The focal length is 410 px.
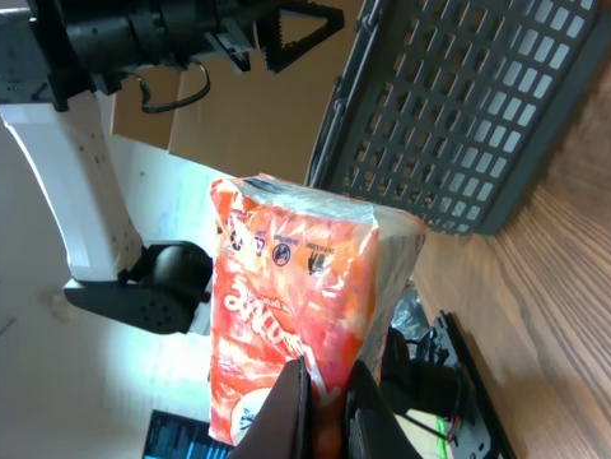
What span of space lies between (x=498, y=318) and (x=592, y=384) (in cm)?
16.5

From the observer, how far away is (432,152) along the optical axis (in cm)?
51.3

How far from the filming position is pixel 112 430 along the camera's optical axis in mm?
3493

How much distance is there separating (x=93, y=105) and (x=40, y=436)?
4.20 metres

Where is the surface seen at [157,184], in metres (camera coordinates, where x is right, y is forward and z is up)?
(-0.967, 2.765, 0.297)

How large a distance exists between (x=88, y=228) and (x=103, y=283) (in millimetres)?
59

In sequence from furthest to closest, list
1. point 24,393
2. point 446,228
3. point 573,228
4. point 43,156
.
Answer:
point 24,393 > point 446,228 > point 573,228 > point 43,156

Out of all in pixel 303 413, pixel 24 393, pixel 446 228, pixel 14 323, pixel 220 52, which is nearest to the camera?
pixel 303 413

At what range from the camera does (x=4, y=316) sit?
311.4 centimetres

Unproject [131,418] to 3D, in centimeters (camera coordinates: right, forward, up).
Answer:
(-141.1, 343.6, -154.4)

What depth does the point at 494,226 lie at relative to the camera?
56.7cm

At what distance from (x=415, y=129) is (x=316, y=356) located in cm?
45.8

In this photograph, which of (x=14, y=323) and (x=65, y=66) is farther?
(x=14, y=323)

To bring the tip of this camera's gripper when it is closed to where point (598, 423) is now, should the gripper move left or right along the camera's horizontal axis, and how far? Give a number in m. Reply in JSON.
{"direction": "right", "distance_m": 0.240}

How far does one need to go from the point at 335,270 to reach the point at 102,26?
1.052 ft

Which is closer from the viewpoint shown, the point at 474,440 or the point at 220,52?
the point at 220,52

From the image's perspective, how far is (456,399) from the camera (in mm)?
477

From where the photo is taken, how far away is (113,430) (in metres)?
3.49

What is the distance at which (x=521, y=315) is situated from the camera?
0.47 meters

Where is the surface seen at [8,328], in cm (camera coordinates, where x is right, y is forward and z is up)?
(-218.8, 315.3, -72.9)

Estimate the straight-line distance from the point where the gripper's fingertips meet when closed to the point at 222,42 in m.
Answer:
0.29

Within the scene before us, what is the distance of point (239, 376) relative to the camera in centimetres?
10.2

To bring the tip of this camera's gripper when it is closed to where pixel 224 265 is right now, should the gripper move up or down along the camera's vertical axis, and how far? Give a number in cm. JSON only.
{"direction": "up", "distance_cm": 2.6}

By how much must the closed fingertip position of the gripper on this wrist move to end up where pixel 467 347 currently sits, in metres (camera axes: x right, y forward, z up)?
(0.219, 0.461, -0.128)

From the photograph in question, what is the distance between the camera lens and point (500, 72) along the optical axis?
18.45 inches

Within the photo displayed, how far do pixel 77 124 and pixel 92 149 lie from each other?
27mm

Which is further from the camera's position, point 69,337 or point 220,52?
point 69,337
